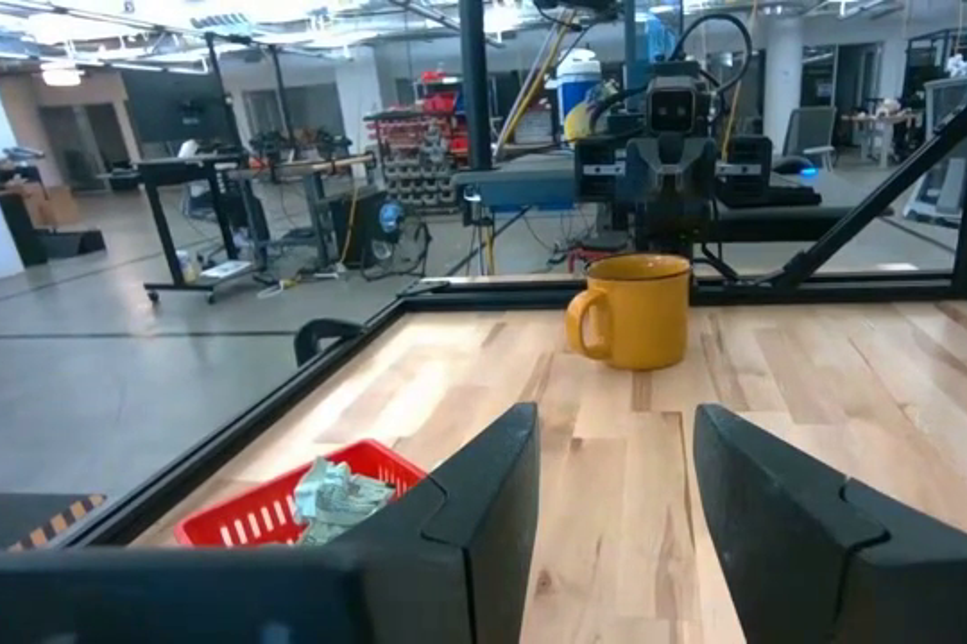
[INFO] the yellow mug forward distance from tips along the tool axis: 43.2 cm
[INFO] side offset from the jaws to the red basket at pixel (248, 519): Left: 19.8 cm
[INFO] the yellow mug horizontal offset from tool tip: Right: 5.4 cm
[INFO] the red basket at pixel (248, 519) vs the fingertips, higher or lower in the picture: Lower
